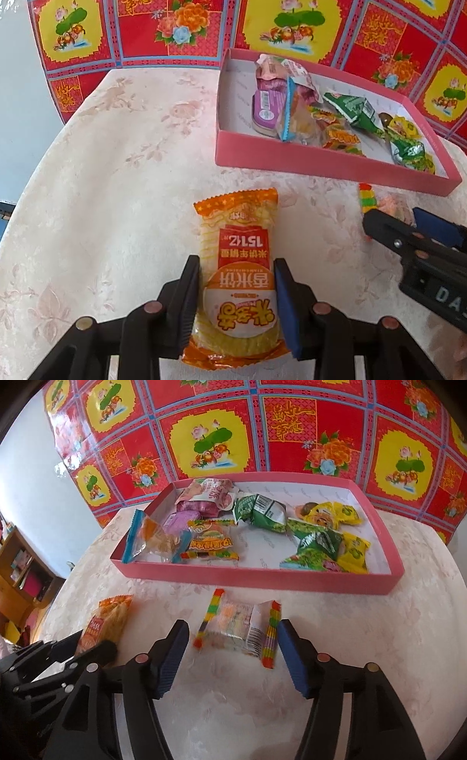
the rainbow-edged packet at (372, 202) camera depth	159 mm
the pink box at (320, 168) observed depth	170 mm
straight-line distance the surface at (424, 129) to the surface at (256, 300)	323 mm
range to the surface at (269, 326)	91 mm
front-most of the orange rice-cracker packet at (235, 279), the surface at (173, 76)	the orange rice-cracker packet at (235, 279)
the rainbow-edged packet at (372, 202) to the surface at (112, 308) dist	193 mm
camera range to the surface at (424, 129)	237 mm
